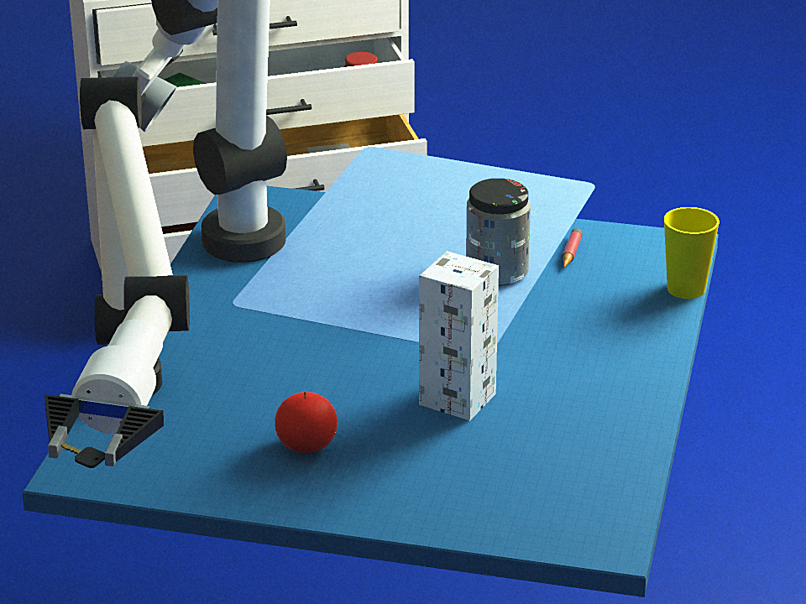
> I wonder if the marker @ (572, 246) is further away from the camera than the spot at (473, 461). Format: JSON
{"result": true}
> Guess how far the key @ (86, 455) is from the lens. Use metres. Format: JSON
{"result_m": 2.10}
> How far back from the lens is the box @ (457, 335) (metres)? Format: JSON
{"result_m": 2.55}
